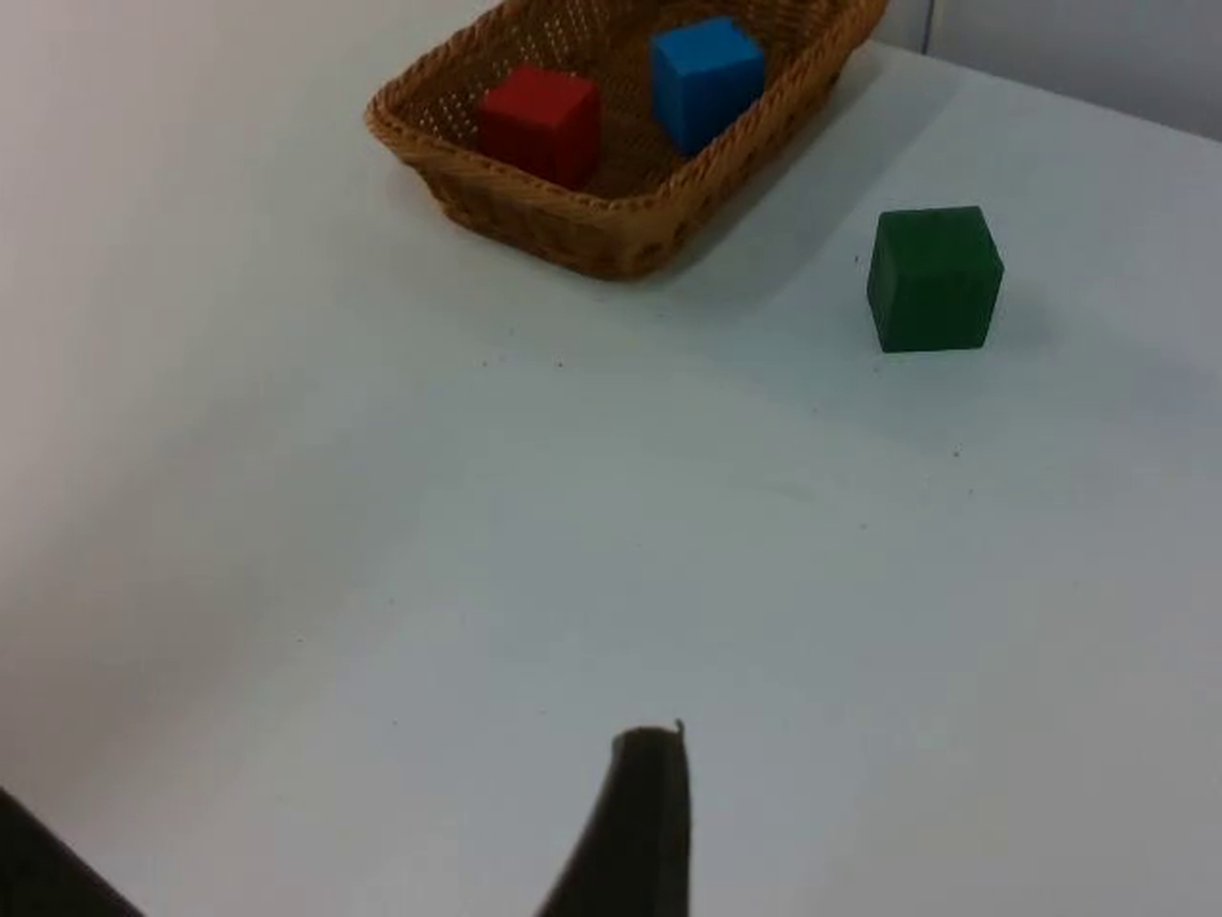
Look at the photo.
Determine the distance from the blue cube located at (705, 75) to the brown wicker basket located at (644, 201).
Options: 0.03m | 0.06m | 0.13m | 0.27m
0.13m
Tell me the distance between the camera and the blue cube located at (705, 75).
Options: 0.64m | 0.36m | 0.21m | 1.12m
0.64m
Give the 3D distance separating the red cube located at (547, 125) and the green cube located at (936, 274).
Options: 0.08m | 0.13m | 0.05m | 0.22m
0.22m
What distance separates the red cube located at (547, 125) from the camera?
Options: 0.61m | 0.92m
0.61m
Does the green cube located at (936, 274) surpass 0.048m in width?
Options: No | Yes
Yes
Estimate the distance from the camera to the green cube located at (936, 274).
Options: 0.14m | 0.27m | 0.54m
0.54m
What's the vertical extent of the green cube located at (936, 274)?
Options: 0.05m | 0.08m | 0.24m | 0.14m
0.05m
